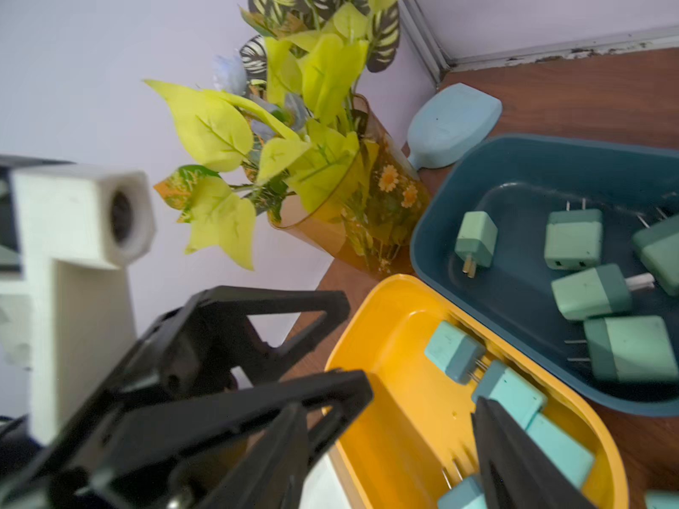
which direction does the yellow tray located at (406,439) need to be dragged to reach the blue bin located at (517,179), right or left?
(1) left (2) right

2

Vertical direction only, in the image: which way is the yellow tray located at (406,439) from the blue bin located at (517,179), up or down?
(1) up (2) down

2

